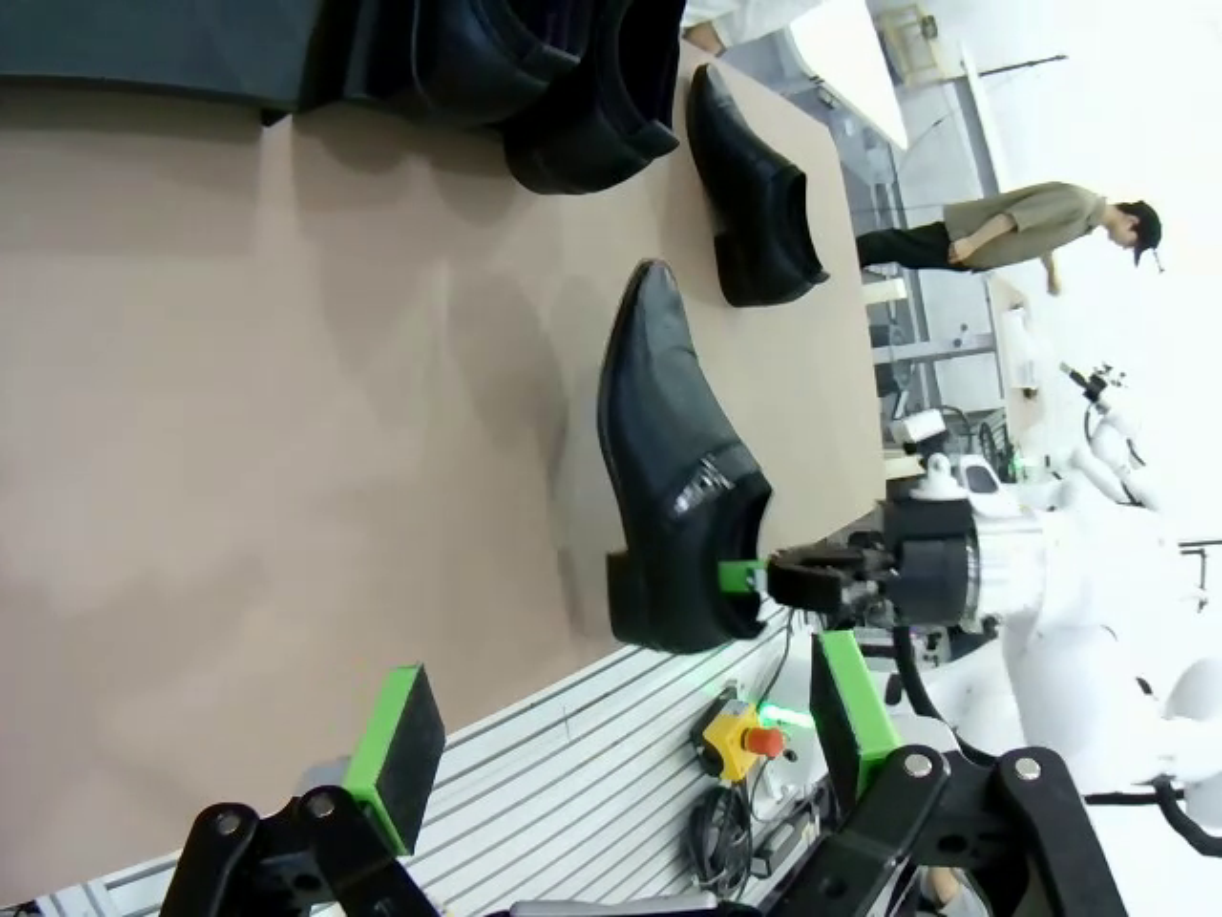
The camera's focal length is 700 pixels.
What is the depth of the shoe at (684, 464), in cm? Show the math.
Actual span ≈ 25.3 cm
Opposite edges: (672, 276), (697, 650)
Apparent span = √((697 - 672)² + (650 - 276)²) = 375 px
Distance from the camera = focal length · actual span / apparent span = 700 · 25.3 / 375 = 47.2 cm
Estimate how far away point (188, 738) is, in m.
0.290
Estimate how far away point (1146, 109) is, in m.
2.643
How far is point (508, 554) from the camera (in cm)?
46.5
